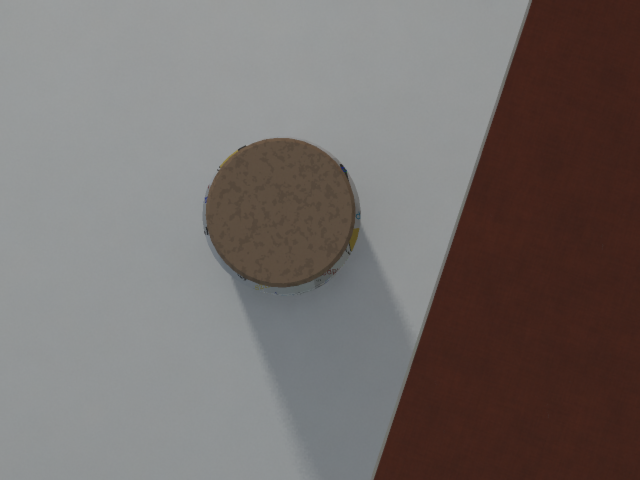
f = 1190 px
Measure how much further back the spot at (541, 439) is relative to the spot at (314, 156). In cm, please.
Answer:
The spot at (541, 439) sits 95 centimetres further back.
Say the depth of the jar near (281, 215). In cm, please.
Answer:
The depth is 63 centimetres.
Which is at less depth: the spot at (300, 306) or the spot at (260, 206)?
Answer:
It's the spot at (260, 206).
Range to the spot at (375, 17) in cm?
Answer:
75 centimetres from the camera.
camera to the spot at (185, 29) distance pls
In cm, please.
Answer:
75 centimetres.
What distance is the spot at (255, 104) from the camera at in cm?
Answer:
That's 75 centimetres.
